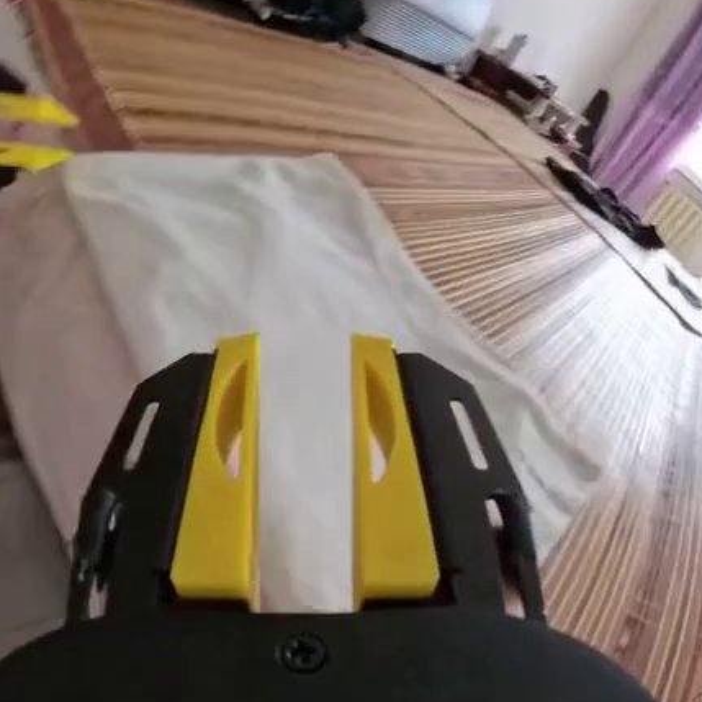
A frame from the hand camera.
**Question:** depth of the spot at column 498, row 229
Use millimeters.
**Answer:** 850

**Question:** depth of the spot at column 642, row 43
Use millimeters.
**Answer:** 3644

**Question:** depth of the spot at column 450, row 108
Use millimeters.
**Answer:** 1461

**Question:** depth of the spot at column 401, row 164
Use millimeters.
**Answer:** 833

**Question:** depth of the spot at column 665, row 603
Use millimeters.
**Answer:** 403

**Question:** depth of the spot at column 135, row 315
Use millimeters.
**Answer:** 322

